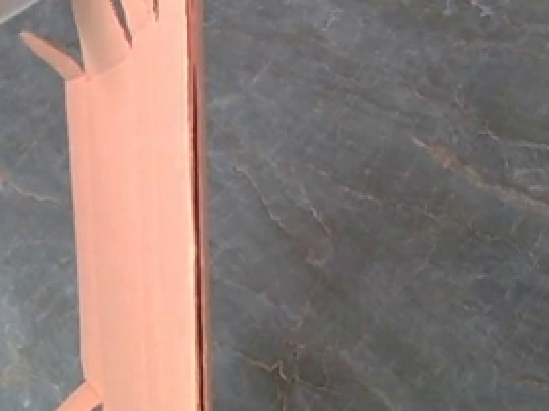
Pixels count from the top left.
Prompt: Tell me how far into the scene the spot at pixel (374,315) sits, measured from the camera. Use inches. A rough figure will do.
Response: 17

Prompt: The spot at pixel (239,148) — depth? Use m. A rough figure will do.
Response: 0.53

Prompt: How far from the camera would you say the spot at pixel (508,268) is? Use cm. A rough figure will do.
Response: 43

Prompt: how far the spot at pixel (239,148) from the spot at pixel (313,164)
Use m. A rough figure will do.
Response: 0.06

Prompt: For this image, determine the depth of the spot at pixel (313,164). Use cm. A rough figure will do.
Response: 50

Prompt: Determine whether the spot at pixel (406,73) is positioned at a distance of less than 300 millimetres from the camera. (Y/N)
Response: N.

